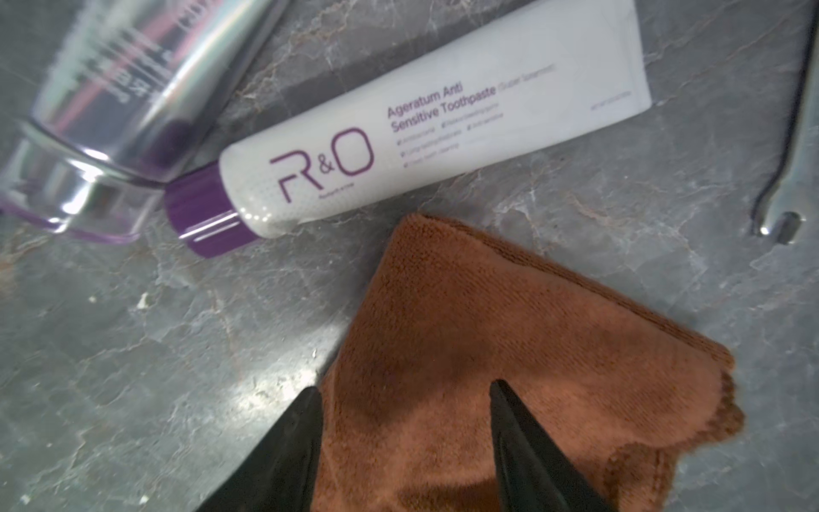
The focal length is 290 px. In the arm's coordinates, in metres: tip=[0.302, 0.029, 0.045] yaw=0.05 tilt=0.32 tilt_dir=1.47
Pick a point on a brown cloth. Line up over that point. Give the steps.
Brown cloth: pixel (473, 313)
Where the gripper would land: (402, 370)
Offset right in the image ≈ 0.028 m
Offset up in the image ≈ 0.024 m
Image right, in the arm's axes = (cos(yaw), sin(yaw)) = (cos(0.05), sin(0.05)) = (0.999, 0.050)
Image up, in the arm's axes = (-sin(yaw), cos(yaw)) = (-0.050, 0.999)
Move = offset right · image right + offset up · image up = 0.028 · (0.999, 0.050) + 0.024 · (-0.050, 0.999) = (0.027, 0.025) m
Target = tip + move = (0.302, 0.029) + (0.027, 0.025) = (0.329, 0.054) m
Length of the move = √(0.027² + 0.025²) = 0.037 m
Already lined up (within 0.02 m)? 0.037 ≥ 0.02, so no
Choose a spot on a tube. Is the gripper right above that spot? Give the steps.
Tube: pixel (538, 79)
Where the gripper would land: (402, 370)
Offset right in the image ≈ 0.043 m
Offset up in the image ≈ 0.101 m
Image right, in the arm's axes = (cos(yaw), sin(yaw)) = (cos(0.05), sin(0.05)) = (0.999, 0.050)
Image up, in the arm's axes = (-sin(yaw), cos(yaw)) = (-0.050, 0.999)
Move = offset right · image right + offset up · image up = 0.043 · (0.999, 0.050) + 0.101 · (-0.050, 0.999) = (0.038, 0.103) m
Target = tip + move = (0.302, 0.029) + (0.038, 0.103) = (0.340, 0.132) m
Length of the move = √(0.038² + 0.103²) = 0.110 m
Lined up (within 0.02 m)? 0.110 ≥ 0.02, so no
